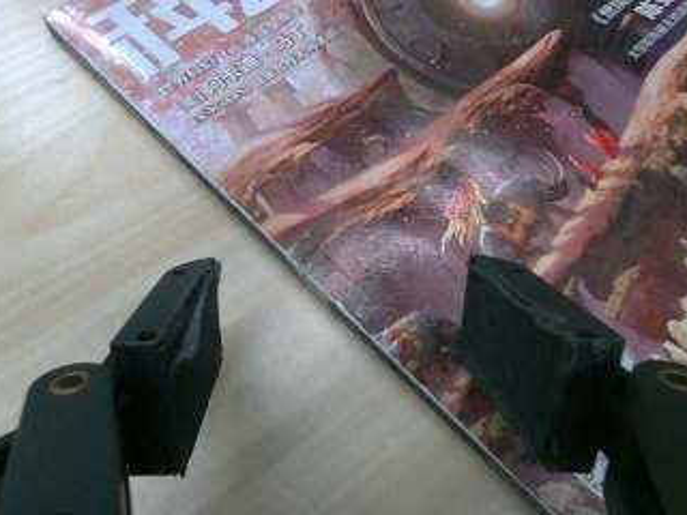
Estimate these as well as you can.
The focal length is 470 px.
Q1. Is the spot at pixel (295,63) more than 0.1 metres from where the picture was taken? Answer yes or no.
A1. Yes.

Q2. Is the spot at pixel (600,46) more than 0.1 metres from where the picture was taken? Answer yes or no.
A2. Yes.

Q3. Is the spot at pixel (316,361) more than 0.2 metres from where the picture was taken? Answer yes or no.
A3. No.

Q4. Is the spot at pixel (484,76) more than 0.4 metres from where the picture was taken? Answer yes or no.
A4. No.

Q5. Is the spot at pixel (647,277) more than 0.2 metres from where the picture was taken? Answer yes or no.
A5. No.

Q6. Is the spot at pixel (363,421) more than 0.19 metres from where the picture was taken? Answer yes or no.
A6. No.

